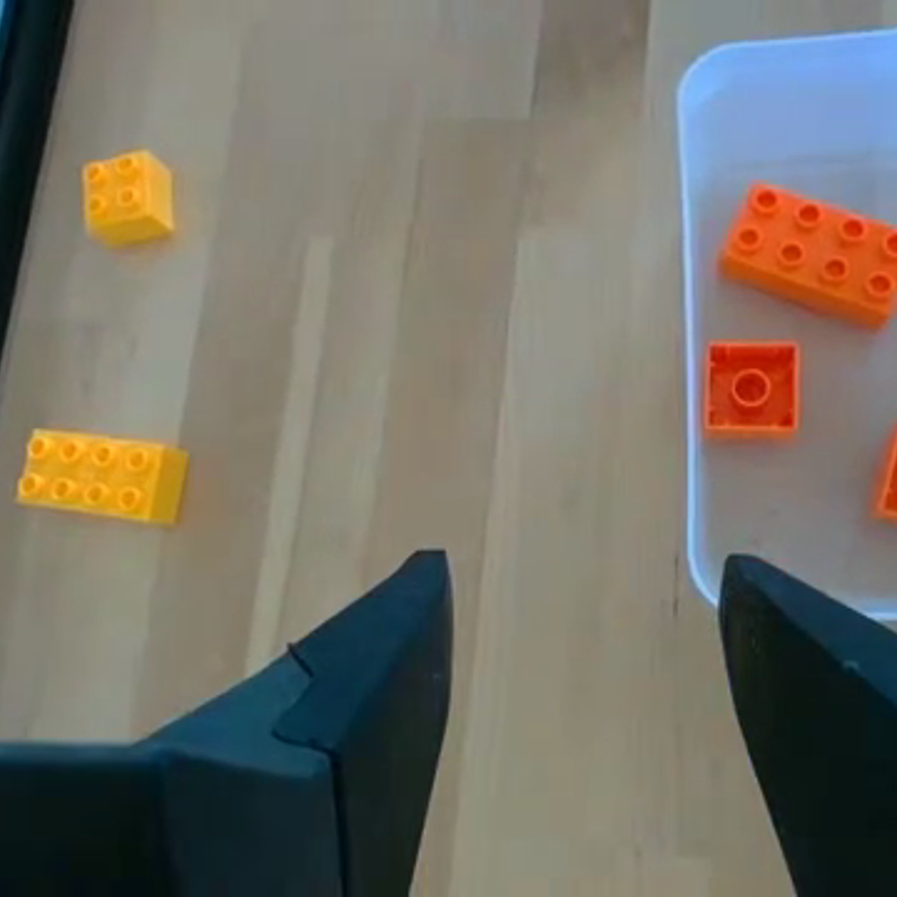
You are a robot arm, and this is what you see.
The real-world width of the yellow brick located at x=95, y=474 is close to 3.2 centimeters.
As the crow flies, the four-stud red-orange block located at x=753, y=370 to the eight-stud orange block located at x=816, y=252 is 4.9 centimeters.
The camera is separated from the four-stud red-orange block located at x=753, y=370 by 29.5 centimeters.
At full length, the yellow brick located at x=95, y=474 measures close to 6.8 centimeters.
